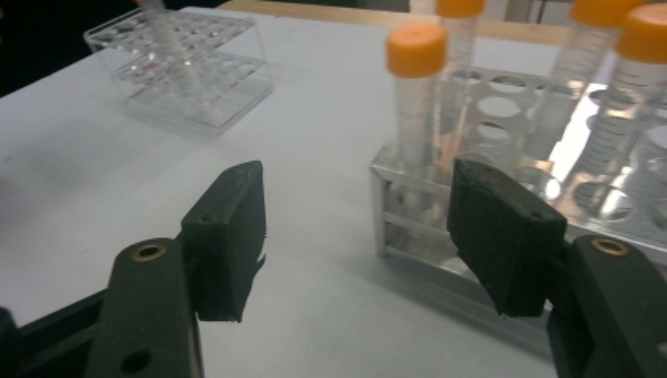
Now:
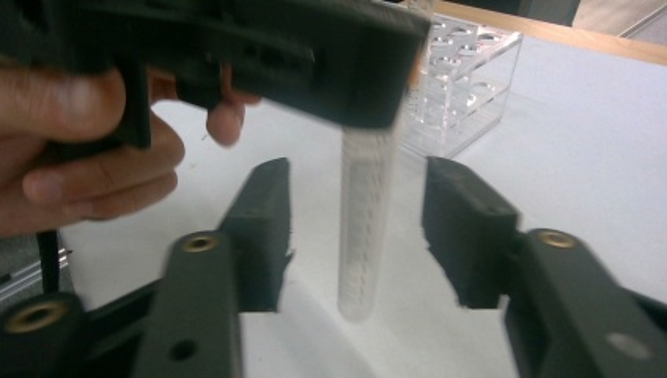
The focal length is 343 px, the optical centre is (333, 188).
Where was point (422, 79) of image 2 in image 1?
[174, 63]
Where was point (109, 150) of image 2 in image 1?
out of view
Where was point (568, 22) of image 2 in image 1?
[405, 5]
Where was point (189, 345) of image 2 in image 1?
on the gripper
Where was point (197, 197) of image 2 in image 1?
out of view
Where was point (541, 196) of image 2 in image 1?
[290, 135]
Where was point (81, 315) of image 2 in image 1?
on the gripper
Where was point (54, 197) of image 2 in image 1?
out of view
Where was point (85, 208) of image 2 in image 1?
out of view
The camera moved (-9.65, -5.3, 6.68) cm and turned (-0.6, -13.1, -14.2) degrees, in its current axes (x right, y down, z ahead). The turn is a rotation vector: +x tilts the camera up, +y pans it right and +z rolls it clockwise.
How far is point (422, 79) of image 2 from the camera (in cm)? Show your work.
Same point in image 1: (174, 63)
Lens distortion: small
With the camera's turn undone = (174, 63) rotated by (0.6, 13.1, 14.2) degrees = (293, 43)
Parallax in x = 293 − 422 = -129 px
Pixels from centre = 293 − 333 = -40 px
Depth = (focal length × move right − pixels from centre × move ahead) / parallax = (343 × (-9.65) − (-40) × 6.68) / (-129) = (-3309.95 − (-267.2)) / (-129) = -3042.75 / (-129) = 23.6 cm
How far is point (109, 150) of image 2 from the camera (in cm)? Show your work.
Same point in image 1: out of view, so can't triangulate
Depth by eye ≈ 12.9 cm
